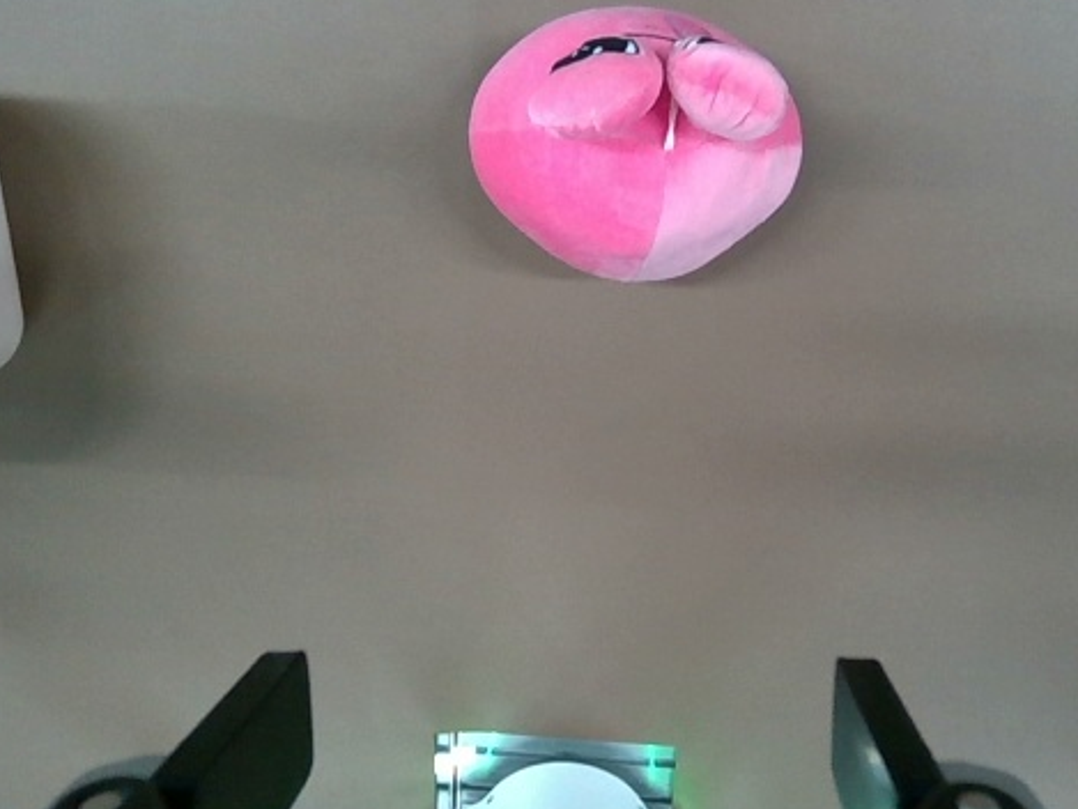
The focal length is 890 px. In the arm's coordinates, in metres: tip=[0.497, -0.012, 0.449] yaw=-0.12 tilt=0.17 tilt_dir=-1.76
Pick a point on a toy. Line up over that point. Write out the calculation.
Toy: pixel (633, 134)
Spot straight below the gripper: (626, 254)
Error right in the picture ≈ 0.008 m
Error up in the picture ≈ 0.086 m
Picture right, in the arm's axes = (cos(yaw), sin(yaw)) = (cos(-0.12), sin(-0.12)) = (0.993, -0.120)
Picture up, in the arm's axes = (-sin(yaw), cos(yaw)) = (0.120, 0.993)
Move = error right · picture right + error up · picture up = 0.008 · (0.993, -0.120) + 0.086 · (0.120, 0.993) = (0.018, 0.084) m
Goal = tip + move = (0.497, -0.012) + (0.018, 0.084) = (0.515, 0.072) m
Distance to move = √(0.018² + 0.084²) = 0.086 m
Lined up before the move (within 0.02 m)? 0.086 ≥ 0.02, so no
